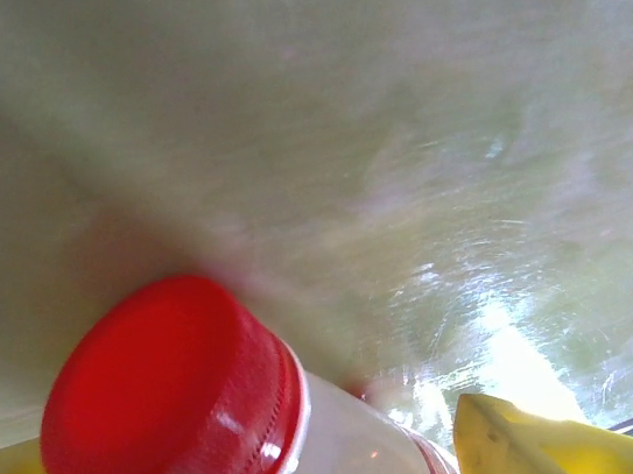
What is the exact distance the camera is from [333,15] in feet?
0.155

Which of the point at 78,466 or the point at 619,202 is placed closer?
the point at 78,466

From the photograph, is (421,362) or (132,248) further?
(421,362)

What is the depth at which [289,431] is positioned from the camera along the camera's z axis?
0.057m

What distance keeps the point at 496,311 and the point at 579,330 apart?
39 millimetres

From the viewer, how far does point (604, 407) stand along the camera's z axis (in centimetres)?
18.7

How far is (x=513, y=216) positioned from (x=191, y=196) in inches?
2.17

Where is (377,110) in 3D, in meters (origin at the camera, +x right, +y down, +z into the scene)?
(0.007, -0.016, 0.057)

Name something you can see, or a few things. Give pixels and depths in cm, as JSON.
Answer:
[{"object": "red-capped bottle", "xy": [169, 388], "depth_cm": 5.2}]

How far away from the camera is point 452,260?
0.083 metres

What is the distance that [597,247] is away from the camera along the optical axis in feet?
0.315

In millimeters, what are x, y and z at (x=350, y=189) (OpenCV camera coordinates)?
(5, -7, 64)

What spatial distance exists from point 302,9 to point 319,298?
4.7 centimetres

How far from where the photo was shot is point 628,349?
147 millimetres

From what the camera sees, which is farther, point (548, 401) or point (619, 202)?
point (548, 401)

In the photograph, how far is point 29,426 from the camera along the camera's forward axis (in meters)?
0.080

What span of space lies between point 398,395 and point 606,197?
0.220ft

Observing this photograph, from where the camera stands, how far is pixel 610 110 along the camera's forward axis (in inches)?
2.71
